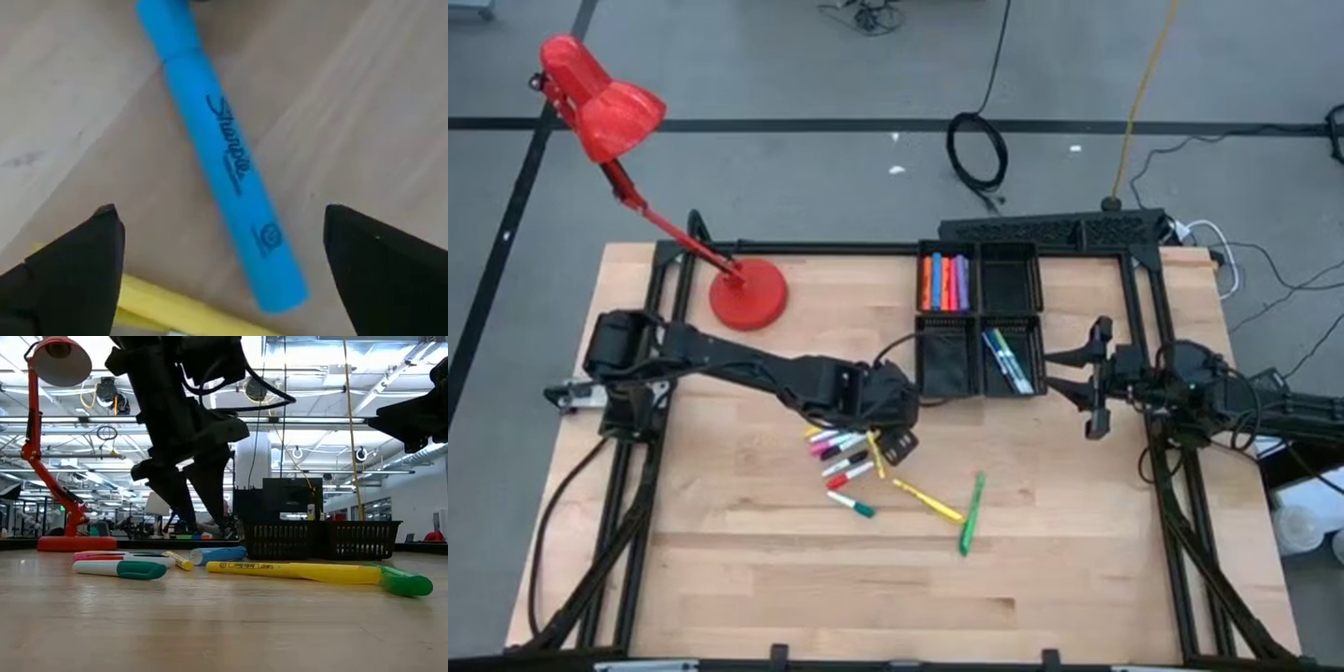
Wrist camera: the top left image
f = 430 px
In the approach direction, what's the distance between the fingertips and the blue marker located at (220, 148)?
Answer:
~3.9 centimetres.
